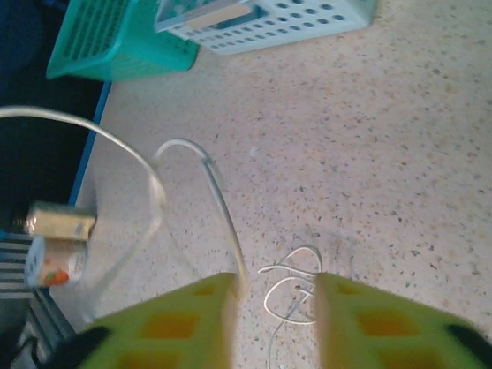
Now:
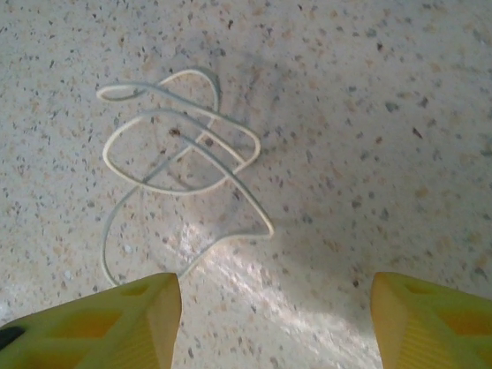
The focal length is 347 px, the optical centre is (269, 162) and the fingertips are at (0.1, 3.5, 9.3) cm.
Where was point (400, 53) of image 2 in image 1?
[411, 221]
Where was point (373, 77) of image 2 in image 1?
[400, 237]
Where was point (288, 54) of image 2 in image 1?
[353, 230]
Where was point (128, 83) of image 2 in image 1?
[270, 260]
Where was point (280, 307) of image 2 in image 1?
out of view
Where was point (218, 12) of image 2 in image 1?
[312, 213]
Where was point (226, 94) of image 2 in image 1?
[324, 258]
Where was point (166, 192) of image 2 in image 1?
[300, 323]
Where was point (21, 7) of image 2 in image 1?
[208, 223]
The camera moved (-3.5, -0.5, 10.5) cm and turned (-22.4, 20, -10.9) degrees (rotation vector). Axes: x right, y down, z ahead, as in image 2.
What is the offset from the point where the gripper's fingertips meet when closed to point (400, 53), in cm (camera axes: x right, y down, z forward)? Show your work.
Match in image 1: (411, 221)
Lens distortion: small
Corrected for the turn = (411, 221) rotated by (22.4, -20, 10.9) degrees = (282, 97)
Parallax in x = 282 - 400 = -118 px
Pixels from centre = 282 - 269 = 13 px
Depth = (focal length · move right - pixels from centre · move ahead) / parallax = (347 · (-3.5) - 13 · 10.5) / (-118) = (-1214.5 - 136.5) / (-118) = -1351 / (-118) = 11.4 cm
Right of the camera = (x - centre x) · depth / focal length = (400 - 269) · 11.4 / 347 = 4.3 cm
Down from the camera = (y - centre y) · depth / focal length = (53 - 162) · 11.4 / 347 = -3.6 cm
Offset = (right, down, depth) - fingertips = (4.3, -3.6, 11.4) - (0.1, 3.5, 9.3) = (4.2, -7.1, 2.1) cm
Is that point where the fingertips would close? no
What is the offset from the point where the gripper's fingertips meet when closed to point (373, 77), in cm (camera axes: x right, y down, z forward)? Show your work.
Match in image 1: (400, 237)
Lens distortion: small
Corrected for the turn = (400, 237) rotated by (22.4, -20, 10.9) degrees = (269, 109)
Parallax in x = 269 - 373 = -104 px
Pixels from centre = 269 - 269 = 0 px
Depth = (focal length · move right - pixels from centre · move ahead) / parallax = (347 · (-3.5) - 0 · 10.5) / (-104) = (-1214.5 - 0) / (-104) = -1214.5 / (-104) = 11.7 cm
Right of the camera = (x - centre x) · depth / focal length = (373 - 269) · 11.7 / 347 = 3.5 cm
Down from the camera = (y - centre y) · depth / focal length = (77 - 162) · 11.7 / 347 = -2.9 cm
Offset = (right, down, depth) - fingertips = (3.5, -2.9, 11.7) - (0.1, 3.5, 9.3) = (3.4, -6.4, 2.4) cm
Is that point where the fingertips would close? no
